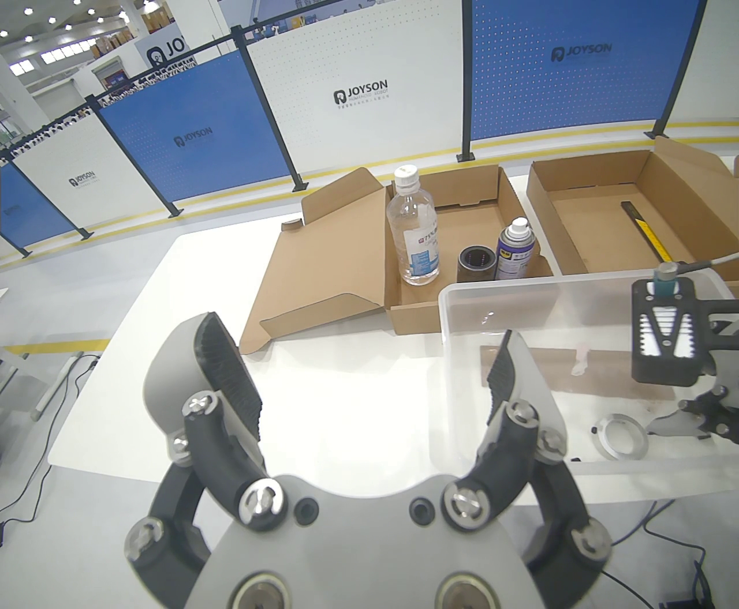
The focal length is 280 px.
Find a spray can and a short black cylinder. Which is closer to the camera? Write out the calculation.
Spray can: pixel (517, 240), depth ≈ 34.1 cm
Short black cylinder: pixel (476, 265), depth ≈ 39.2 cm
Depths: 34.1 < 39.2
Answer: spray can
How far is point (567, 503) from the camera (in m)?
0.070
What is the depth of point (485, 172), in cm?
50.5
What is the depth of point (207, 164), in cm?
255.9
